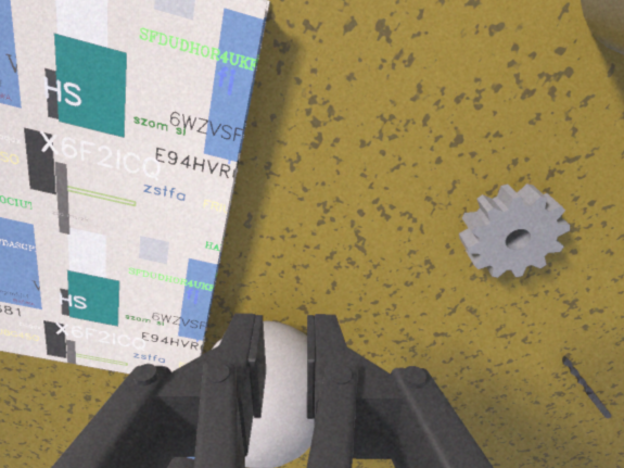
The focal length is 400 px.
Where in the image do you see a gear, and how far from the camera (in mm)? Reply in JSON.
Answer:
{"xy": [507, 219], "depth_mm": 151}

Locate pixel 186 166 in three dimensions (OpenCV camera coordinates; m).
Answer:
(-0.045, -0.024, 0.140)

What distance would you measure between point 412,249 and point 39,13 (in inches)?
6.03

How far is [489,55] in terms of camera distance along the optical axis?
0.130 metres

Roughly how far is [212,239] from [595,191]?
150mm

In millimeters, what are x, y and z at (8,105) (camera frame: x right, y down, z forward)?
(-100, -42, 128)

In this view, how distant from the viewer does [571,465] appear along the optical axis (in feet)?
0.854

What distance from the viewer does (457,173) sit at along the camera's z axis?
0.500 feet

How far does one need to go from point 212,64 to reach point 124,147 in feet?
0.142

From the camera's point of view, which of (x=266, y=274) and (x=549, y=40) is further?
(x=266, y=274)

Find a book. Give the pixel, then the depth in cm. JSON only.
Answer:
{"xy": [96, 157], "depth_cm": 13.8}

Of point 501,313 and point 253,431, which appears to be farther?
point 501,313

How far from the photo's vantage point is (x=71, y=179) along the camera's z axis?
0.142 meters

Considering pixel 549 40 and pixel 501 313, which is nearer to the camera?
pixel 549 40

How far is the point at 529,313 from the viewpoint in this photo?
0.191 metres

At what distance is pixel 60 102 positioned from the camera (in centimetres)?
12.8

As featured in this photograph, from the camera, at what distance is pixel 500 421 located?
0.236m

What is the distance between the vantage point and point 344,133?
0.144 metres

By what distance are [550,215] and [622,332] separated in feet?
0.312
